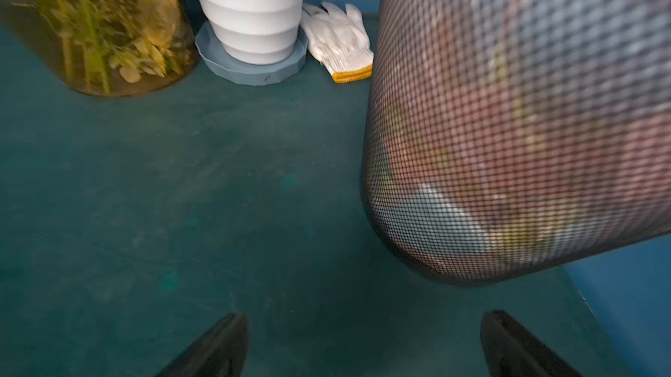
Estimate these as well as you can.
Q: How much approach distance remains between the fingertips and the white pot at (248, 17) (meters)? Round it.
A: 0.25 m or so.
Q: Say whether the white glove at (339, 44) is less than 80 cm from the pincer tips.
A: yep
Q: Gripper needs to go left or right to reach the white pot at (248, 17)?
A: Going by the photo, left.
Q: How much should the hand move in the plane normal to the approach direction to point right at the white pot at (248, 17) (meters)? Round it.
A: Go 0.12 m left and 0.12 m up.
